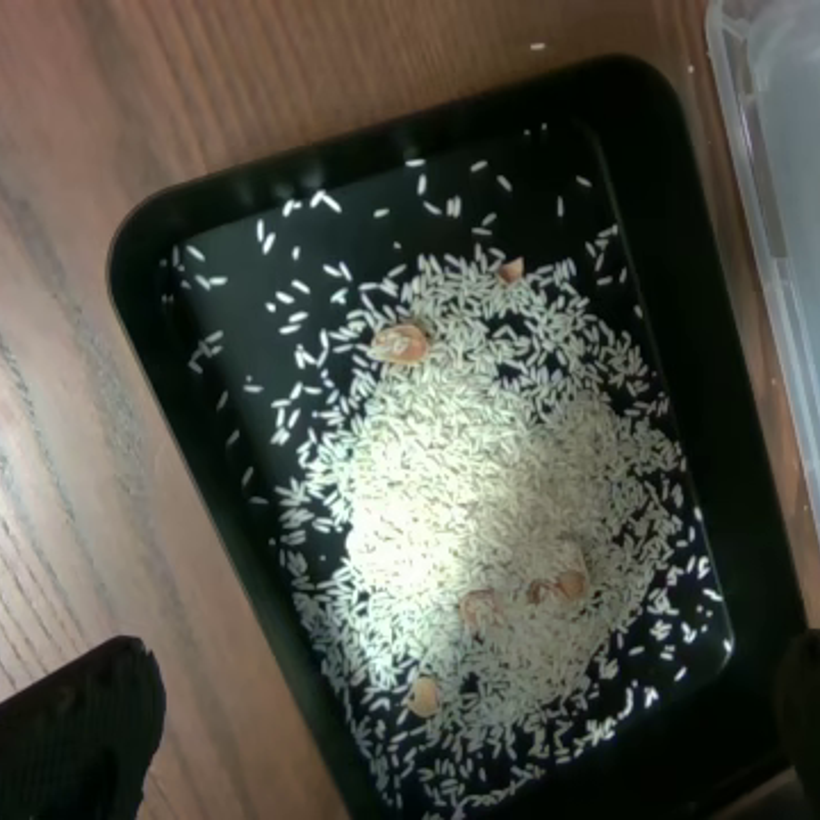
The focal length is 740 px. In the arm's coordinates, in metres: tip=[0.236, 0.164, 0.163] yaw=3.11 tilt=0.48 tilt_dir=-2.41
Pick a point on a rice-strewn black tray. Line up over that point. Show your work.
Rice-strewn black tray: at (577, 135)
Going straight down, the gripper lands at: (286, 443)
Gap right in the image ≈ 0.110 m
Gap up in the image ≈ 0.113 m
Image right, in the arm's axes = (cos(yaw), sin(yaw)) = (cos(3.11), sin(3.11)) = (-1.000, 0.032)
Image up, in the arm's axes = (-sin(yaw), cos(yaw)) = (-0.032, -1.000)
Move = gap right × image right + gap up × image up = 0.110 × (-1.000, 0.032) + 0.113 × (-0.032, -1.000) = (-0.114, -0.109) m
New position = tip + move = (0.236, 0.164) + (-0.114, -0.109) = (0.122, 0.055) m
Length of the move = √((-0.114)² + (-0.109)²) = 0.158 m
Lined up to begin with (within 0.02 m)? 0.158 ≥ 0.02, so no
